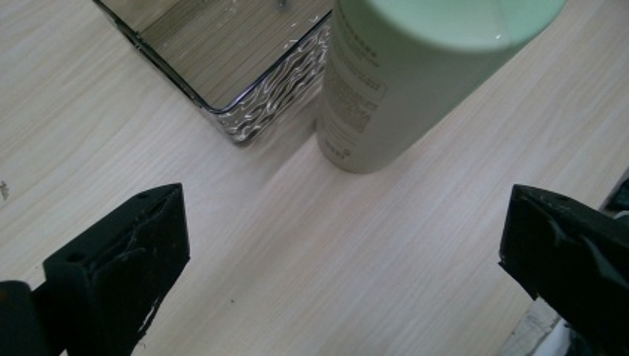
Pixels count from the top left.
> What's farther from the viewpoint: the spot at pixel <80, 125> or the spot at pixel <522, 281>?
spot at pixel <80, 125>
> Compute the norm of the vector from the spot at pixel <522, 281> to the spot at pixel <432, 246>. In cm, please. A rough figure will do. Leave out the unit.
19
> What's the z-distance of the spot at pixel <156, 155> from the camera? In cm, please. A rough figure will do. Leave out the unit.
27
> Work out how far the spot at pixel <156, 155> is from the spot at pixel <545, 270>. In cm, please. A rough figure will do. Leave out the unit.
28
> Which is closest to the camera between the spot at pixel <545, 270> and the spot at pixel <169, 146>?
spot at pixel <545, 270>
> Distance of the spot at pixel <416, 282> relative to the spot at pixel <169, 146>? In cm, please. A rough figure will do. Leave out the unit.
23
